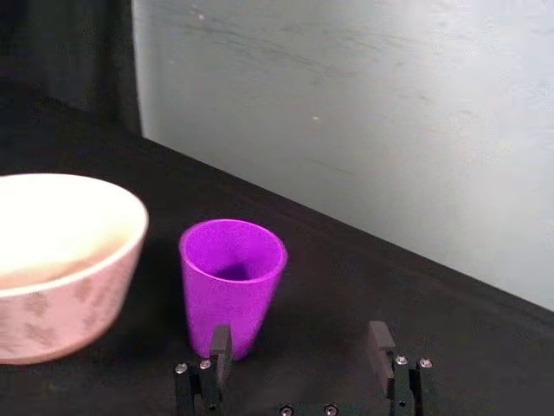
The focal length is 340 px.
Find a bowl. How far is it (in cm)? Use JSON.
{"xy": [74, 230], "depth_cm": 27.2}
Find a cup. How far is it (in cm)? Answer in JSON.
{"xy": [234, 260], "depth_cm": 25.1}
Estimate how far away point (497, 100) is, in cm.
55.4
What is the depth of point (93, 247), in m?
0.28
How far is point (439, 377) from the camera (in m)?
0.26
